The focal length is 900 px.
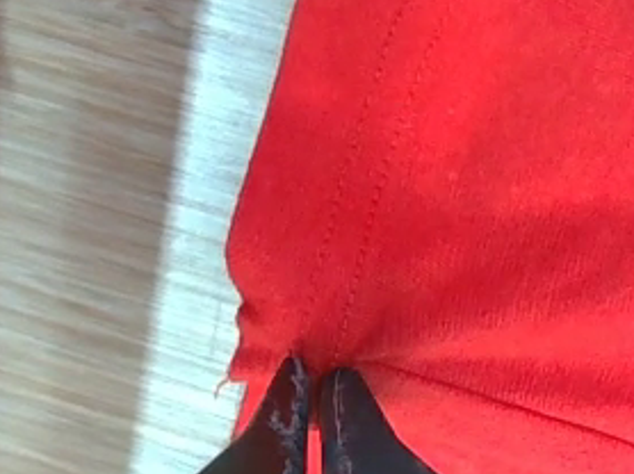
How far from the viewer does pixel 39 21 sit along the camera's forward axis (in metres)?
0.150

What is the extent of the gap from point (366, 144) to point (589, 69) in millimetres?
36

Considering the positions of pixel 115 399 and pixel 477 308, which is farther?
pixel 115 399

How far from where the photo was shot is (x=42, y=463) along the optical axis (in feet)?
0.645

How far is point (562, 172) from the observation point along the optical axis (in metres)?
0.139

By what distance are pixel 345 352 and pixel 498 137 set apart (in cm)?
4.7

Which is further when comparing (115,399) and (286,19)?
(115,399)

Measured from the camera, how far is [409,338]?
15.5cm

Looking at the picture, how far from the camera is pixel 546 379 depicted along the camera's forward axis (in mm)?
153

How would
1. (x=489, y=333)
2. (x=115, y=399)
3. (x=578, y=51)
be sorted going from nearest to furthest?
(x=578, y=51) < (x=489, y=333) < (x=115, y=399)

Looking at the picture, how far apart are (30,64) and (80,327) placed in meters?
0.052

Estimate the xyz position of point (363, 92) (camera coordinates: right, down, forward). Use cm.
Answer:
(0.7, -2.2, 14.0)

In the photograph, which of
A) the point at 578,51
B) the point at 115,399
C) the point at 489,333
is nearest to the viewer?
the point at 578,51

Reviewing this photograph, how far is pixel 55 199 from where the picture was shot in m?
0.165

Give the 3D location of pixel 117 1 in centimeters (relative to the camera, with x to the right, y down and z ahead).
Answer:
(-3.2, -3.8, 14.5)

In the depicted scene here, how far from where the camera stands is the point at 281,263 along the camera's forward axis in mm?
155

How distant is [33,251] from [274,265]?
0.049m

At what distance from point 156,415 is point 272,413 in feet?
0.232

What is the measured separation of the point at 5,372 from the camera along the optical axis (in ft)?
0.612

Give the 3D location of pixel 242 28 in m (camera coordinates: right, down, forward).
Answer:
(-0.012, -0.033, 0.143)

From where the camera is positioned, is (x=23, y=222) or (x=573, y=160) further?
(x=23, y=222)

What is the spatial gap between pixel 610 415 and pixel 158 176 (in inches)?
3.53

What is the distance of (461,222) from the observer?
14.5 cm
